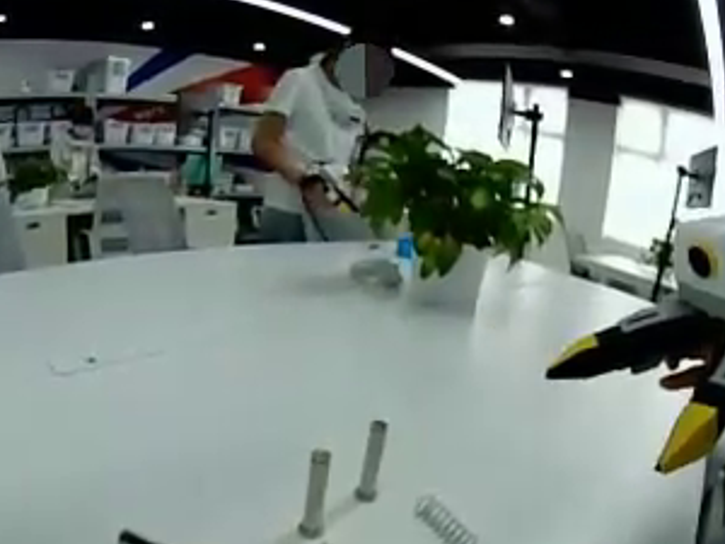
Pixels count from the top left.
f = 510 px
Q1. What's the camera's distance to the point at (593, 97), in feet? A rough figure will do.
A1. Approximately 16ft.

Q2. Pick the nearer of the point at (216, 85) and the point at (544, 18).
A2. The point at (544, 18).

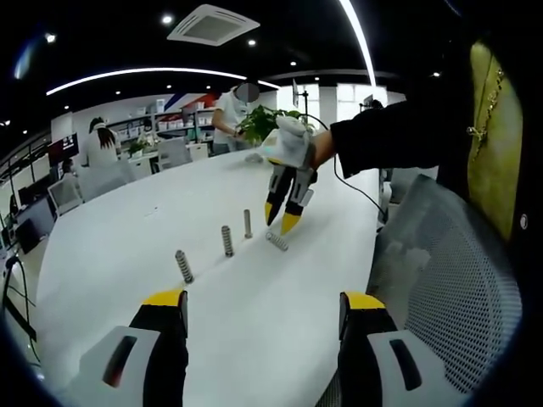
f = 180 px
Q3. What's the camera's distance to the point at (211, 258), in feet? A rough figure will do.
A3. Approximately 1ft.

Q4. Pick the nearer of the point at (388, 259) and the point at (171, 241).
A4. The point at (388, 259).

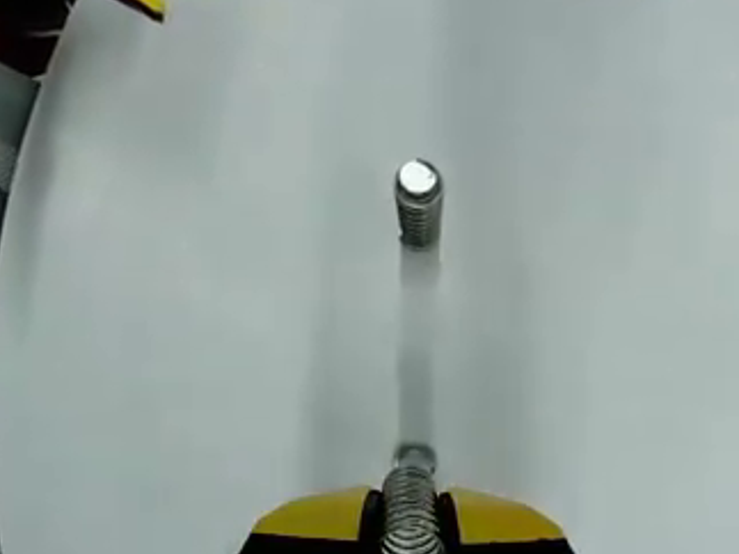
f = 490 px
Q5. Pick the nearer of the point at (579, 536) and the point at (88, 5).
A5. The point at (579, 536).

